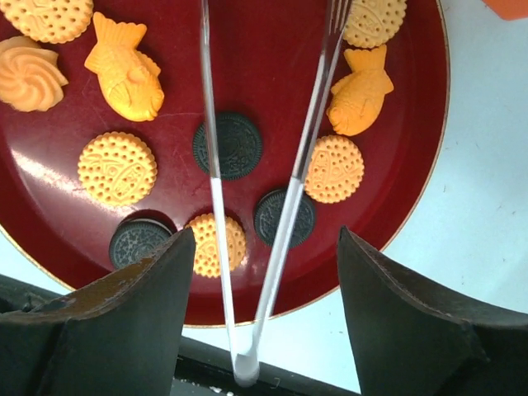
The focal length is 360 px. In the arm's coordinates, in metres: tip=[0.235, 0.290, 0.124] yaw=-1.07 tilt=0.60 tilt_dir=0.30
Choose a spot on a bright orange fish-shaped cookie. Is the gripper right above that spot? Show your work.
Bright orange fish-shaped cookie: pixel (359, 91)
Where the gripper would land: (244, 176)
Error right in the image ≈ 0.074 m
Error up in the image ≈ 0.058 m
Image right, in the arm's axes = (cos(yaw), sin(yaw)) = (cos(-1.07), sin(-1.07)) = (0.480, -0.877)
Image up, in the arm's axes = (-sin(yaw), cos(yaw)) = (0.877, 0.480)
Move = error right * image right + error up * image up = 0.074 * (0.480, -0.877) + 0.058 * (0.877, 0.480) = (0.086, -0.037) m
Target = tip + move = (0.235, 0.290) + (0.086, -0.037) = (0.321, 0.253) m
Length of the move = sqrt(0.086^2 + (-0.037)^2) = 0.094 m
Lined up (within 0.02 m)? 0.094 >= 0.02, so no
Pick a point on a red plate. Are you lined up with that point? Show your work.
Red plate: pixel (16, 148)
Where the gripper would land: (244, 176)
Error right in the image ≈ -0.143 m
Error up in the image ≈ 0.024 m
Image right, in the arm's axes = (cos(yaw), sin(yaw)) = (cos(-1.07), sin(-1.07)) = (0.480, -0.877)
Image up, in the arm's axes = (-sin(yaw), cos(yaw)) = (0.877, 0.480)
Move = error right * image right + error up * image up = -0.143 * (0.480, -0.877) + 0.024 * (0.877, 0.480) = (-0.048, 0.137) m
Target = tip + move = (0.235, 0.290) + (-0.048, 0.137) = (0.187, 0.427) m
Length of the move = sqrt((-0.048)^2 + 0.137^2) = 0.145 m
Lined up (within 0.02 m)? 0.145 >= 0.02, so no
